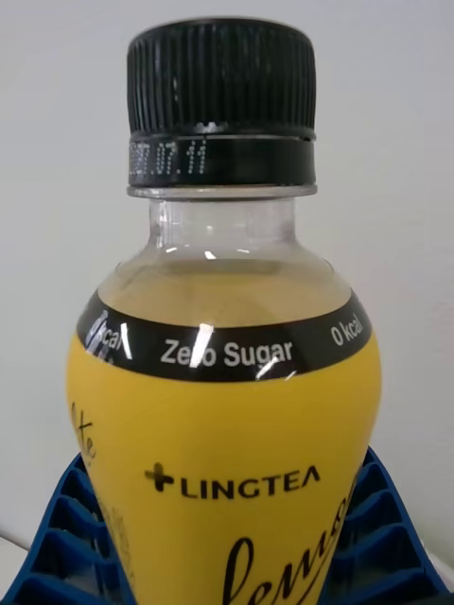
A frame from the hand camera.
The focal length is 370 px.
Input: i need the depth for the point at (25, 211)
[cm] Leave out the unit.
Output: 25.5
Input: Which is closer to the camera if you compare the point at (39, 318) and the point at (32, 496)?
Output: point at (39, 318)
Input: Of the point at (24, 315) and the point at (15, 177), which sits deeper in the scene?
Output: point at (24, 315)
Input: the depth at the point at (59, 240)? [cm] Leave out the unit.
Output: 25.7
